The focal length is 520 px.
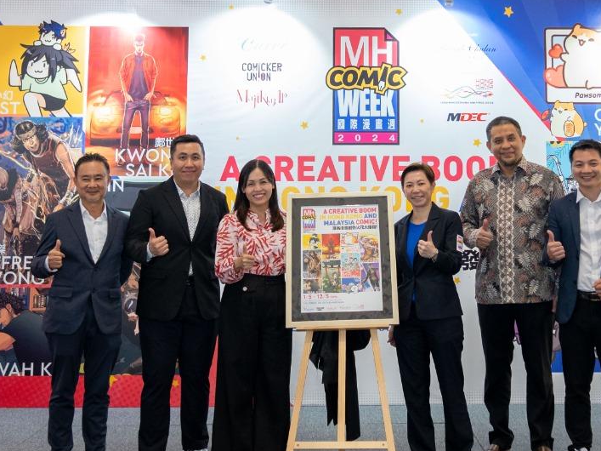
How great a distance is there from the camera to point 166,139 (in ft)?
15.0

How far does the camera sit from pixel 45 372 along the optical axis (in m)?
4.48

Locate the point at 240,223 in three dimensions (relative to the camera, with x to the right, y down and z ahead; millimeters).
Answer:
(-304, -10, 2768)

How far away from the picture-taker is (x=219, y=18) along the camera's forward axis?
468 cm

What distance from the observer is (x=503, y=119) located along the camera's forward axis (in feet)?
9.58

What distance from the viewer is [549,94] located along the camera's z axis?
4364 millimetres

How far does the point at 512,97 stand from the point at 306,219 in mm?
2708

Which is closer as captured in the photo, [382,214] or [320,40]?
[382,214]

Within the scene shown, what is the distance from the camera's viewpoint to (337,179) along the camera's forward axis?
14.7 feet

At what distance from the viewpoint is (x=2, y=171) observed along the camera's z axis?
4620mm

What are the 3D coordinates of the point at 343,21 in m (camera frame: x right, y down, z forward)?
(0.38, -1.77, 4.59)

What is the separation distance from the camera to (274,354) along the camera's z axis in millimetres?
2739

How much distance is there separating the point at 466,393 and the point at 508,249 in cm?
189

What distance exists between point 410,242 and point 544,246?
0.79 m

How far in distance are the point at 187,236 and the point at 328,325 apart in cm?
93

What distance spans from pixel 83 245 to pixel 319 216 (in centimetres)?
125

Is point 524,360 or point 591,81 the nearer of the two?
point 524,360

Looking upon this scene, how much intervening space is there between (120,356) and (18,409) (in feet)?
2.82

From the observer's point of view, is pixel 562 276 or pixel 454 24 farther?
pixel 454 24

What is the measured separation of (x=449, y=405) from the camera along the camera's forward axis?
2.64 m

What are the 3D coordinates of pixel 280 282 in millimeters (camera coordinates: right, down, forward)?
(-102, 300, 2747)
